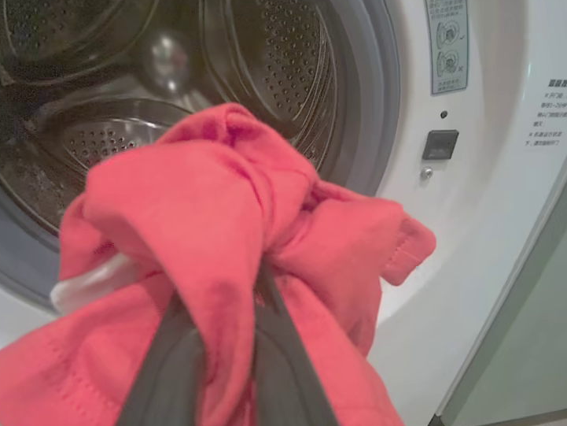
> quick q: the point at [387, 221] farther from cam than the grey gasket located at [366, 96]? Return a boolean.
false
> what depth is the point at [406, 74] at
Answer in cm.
approximately 26.6 cm
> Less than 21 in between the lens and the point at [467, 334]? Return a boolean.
true
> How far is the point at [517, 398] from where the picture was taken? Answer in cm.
approximately 52.8 cm
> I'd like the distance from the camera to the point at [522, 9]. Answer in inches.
approximately 9.5 in
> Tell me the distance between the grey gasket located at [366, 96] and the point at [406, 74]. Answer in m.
approximately 0.030 m
